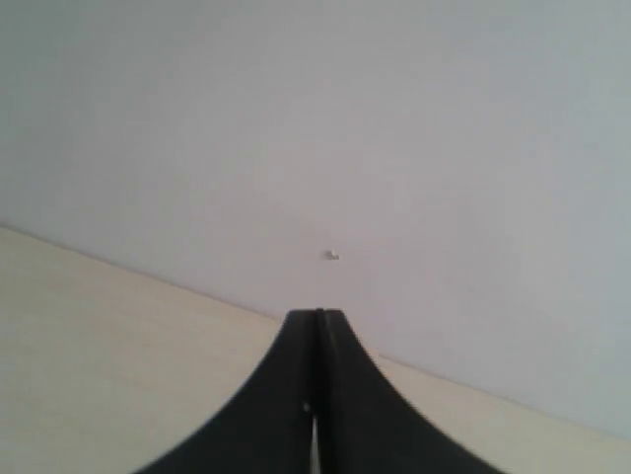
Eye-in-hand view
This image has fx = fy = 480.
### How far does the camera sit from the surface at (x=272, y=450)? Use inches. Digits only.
2.5

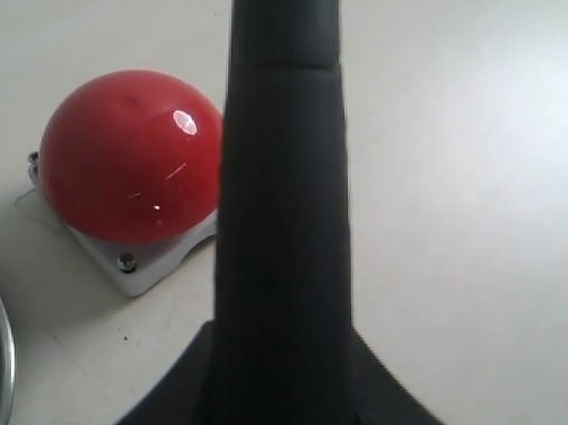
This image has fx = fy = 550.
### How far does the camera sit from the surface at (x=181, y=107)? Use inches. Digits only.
9.7

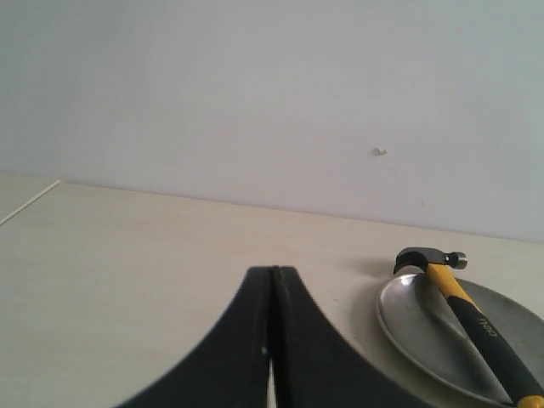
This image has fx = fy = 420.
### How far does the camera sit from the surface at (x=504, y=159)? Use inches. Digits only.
26.0

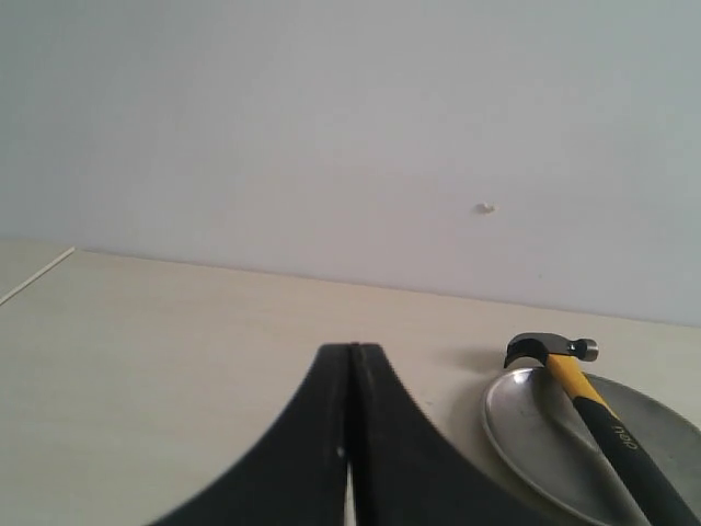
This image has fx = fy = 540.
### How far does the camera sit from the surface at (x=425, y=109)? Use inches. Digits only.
24.3

